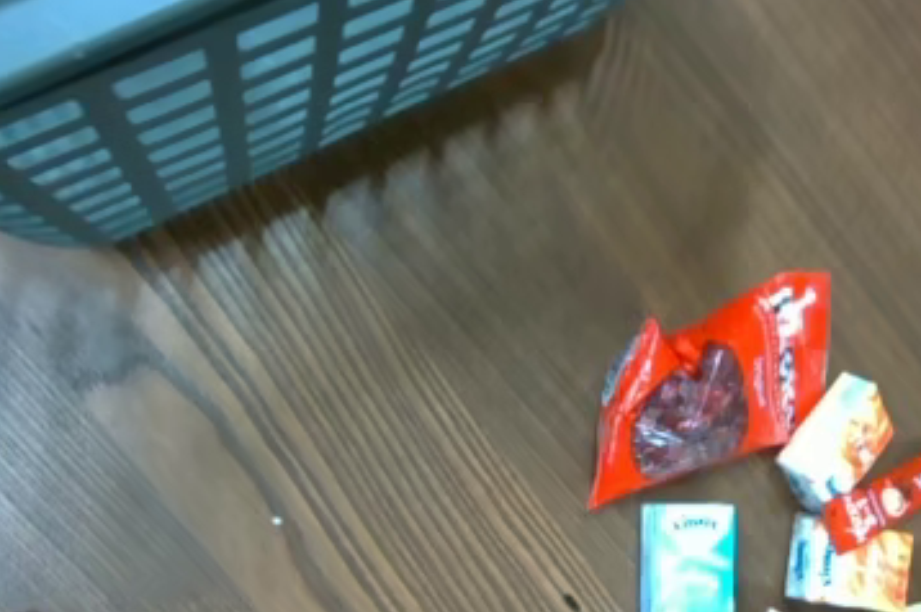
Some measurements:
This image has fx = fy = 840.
Q1. Would you say the red bag at x=713, y=392 is narrower than 0.1 m? Reply YES or NO.
A1. YES.

Q2. To sit in the horizontal centre of the image, should the red bag at x=713, y=392 move right or left?
A2. Left.

